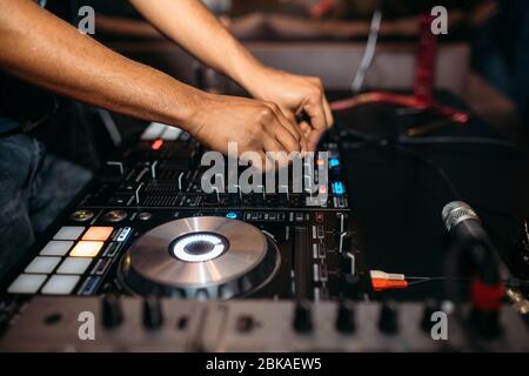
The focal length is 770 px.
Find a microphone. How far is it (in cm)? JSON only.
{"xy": [480, 263], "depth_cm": 78.2}
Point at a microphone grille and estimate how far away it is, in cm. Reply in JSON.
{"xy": [457, 214], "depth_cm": 106.5}
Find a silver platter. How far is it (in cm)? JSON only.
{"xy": [200, 260], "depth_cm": 94.5}
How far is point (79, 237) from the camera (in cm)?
102.8
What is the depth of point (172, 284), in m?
0.901
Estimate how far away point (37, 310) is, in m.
0.856
